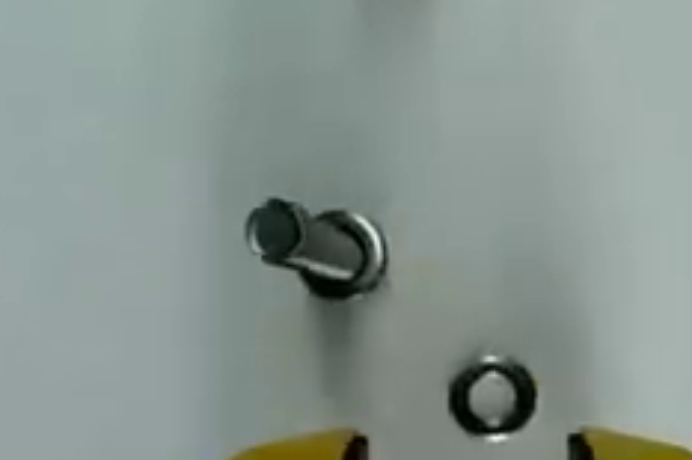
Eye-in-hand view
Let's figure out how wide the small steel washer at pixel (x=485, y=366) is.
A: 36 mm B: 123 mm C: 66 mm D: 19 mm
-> D: 19 mm
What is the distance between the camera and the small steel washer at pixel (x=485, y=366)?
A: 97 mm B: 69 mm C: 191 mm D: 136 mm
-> D: 136 mm
